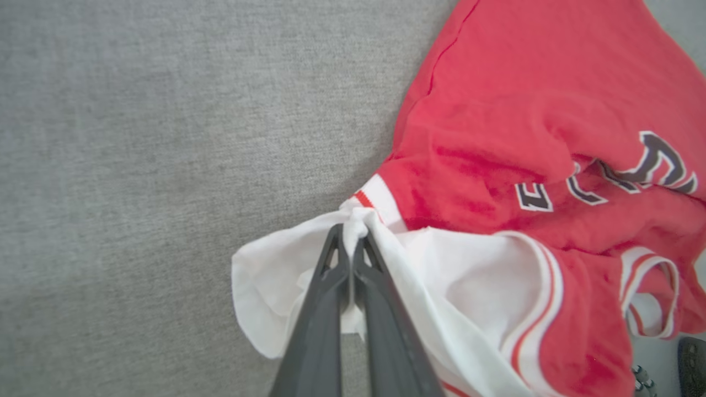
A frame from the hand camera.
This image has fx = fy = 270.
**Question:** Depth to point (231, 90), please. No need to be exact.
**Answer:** Point (231, 90) sits about 4 inches away.

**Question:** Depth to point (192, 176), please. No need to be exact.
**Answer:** Point (192, 176) sits about 4 inches away.

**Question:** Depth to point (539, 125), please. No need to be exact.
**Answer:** Point (539, 125) sits about 5 inches away.

